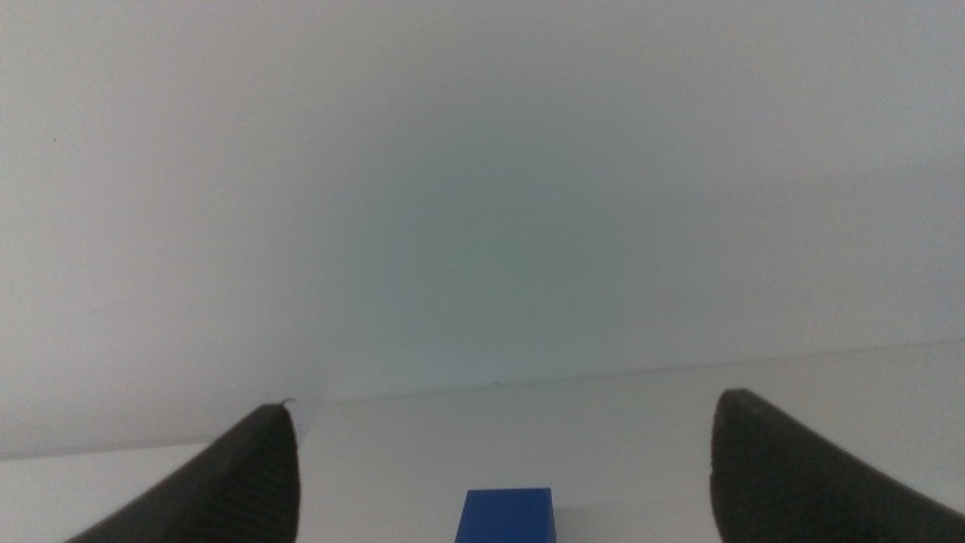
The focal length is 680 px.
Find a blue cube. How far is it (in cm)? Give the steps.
Location: (507, 515)
Edges: (462, 515), (552, 515)
Size in the image = 552 − 462 = 90 px
Real size ≈ 5.1 cm
Depth = focal length × real size / size in the image = 680 × 5.1 / 90 = 38.5 cm
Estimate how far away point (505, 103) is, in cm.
57.6
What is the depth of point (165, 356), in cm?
66.1
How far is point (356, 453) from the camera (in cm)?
57.8
